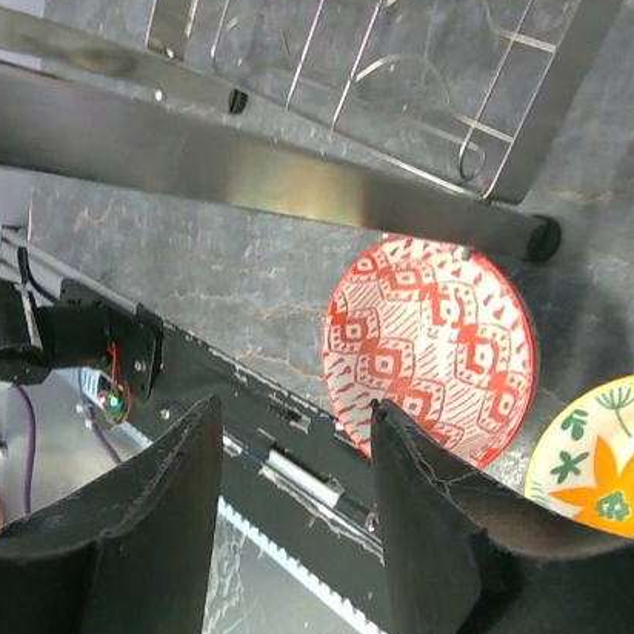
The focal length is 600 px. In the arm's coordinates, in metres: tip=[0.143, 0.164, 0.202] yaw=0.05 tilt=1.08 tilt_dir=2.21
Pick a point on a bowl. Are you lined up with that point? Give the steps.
Bowl: pixel (428, 327)
Spot straight below the gripper: (536, 377)
Offset right in the image ≈ -0.080 m
Offset up in the image ≈ 0.018 m
Image right, in the arm's axes = (cos(yaw), sin(yaw)) = (cos(0.05), sin(0.05)) = (0.999, 0.050)
Image up, in the arm's axes = (-sin(yaw), cos(yaw)) = (-0.050, 0.999)
Move = offset right × image right + offset up × image up = -0.080 × (0.999, 0.050) + 0.018 × (-0.050, 0.999) = (-0.081, 0.014) m
Goal = tip + move = (0.143, 0.164) + (-0.081, 0.014) = (0.062, 0.178) m
Distance to move = √((-0.081)² + 0.014²) = 0.082 m
Lined up (within 0.02 m)? 0.082 ≥ 0.02, so no
